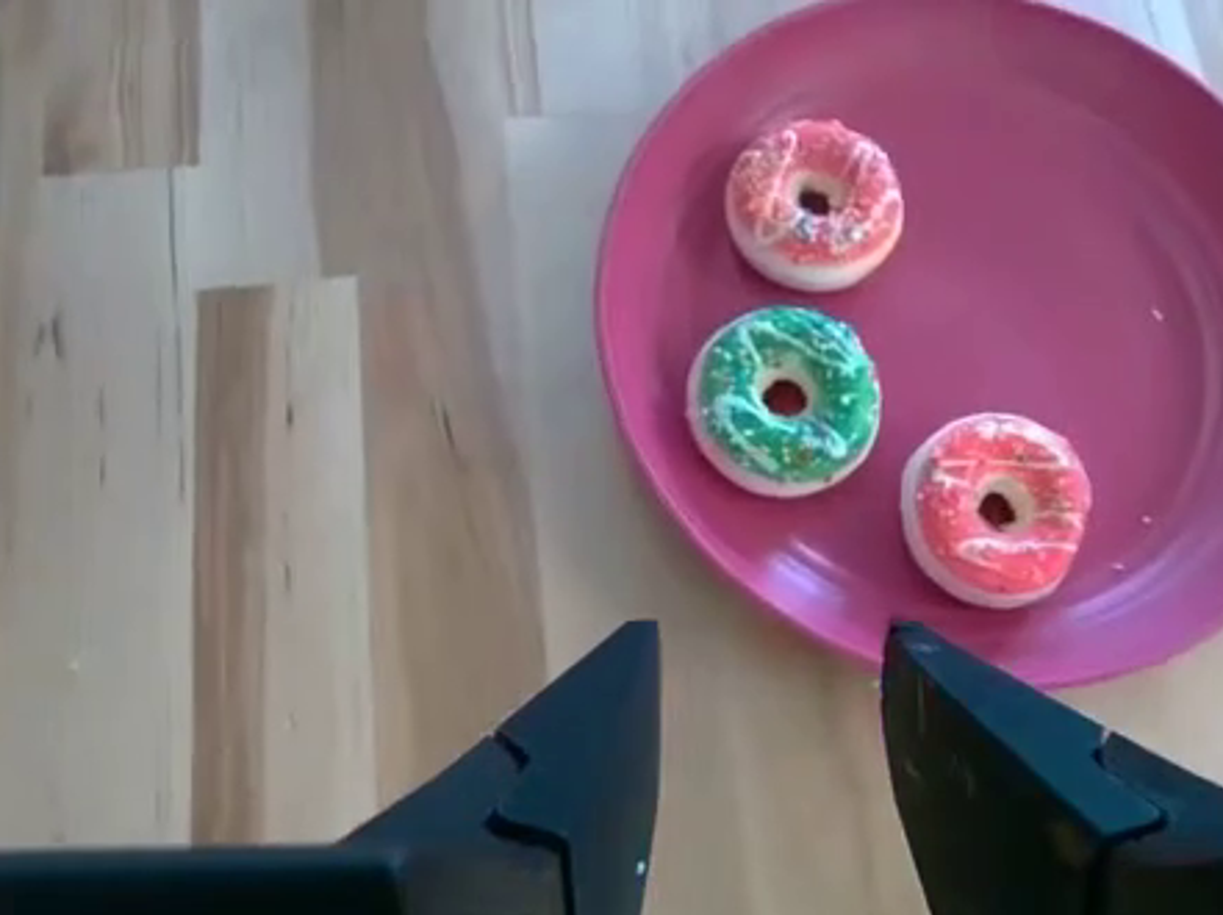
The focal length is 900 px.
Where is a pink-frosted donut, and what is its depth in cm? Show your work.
Position in the image: (811, 203)
Edges: (727, 205), (902, 205)
Size in pixels = 902 − 727 = 175 px
Real size ≈ 4.8 cm
Depth = focal length × real size / size in pixels = 900 × 4.8 / 175 = 24.7 cm
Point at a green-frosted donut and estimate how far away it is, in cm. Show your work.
Position in the image: (780, 345)
Edges: (694, 397), (880, 397)
Size in pixels = 880 − 694 = 186 px
Real size ≈ 4.8 cm
Depth = focal length × real size / size in pixels = 900 × 4.8 / 186 = 23.2 cm
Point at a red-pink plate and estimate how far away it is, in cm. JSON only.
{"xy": [1102, 295], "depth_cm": 26.0}
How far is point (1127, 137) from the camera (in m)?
0.265
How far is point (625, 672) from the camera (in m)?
0.088
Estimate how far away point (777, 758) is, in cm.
22.6
